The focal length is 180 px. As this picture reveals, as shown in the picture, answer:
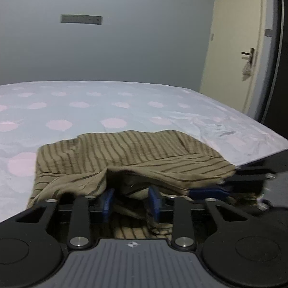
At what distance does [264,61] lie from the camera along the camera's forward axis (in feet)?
4.400

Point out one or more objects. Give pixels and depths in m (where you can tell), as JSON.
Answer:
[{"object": "door", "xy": [232, 58], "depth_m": 1.700}, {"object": "olive striped garment", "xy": [131, 150]}, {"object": "bed sheet", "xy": [59, 111], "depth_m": 0.490}]

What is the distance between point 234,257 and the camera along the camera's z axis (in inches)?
1.86

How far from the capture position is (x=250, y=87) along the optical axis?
1.565 meters

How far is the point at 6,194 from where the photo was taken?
188mm

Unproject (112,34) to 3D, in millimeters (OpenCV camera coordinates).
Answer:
(-297, -1102, 1538)

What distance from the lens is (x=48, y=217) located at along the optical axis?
0.227ft

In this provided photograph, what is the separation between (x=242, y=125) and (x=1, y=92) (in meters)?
1.092

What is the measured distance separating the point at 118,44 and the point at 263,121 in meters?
1.673

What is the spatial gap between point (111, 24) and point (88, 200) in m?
1.872

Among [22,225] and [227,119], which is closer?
[22,225]

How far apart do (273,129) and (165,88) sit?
1201 mm

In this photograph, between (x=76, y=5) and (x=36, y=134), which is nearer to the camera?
(x=36, y=134)

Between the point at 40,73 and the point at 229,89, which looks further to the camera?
the point at 229,89

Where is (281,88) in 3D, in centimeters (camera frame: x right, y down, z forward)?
(132.6, -53.6, 127.5)

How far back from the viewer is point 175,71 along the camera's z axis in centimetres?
199.1

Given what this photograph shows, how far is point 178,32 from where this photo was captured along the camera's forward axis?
5.772ft

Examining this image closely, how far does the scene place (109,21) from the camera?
1453 mm
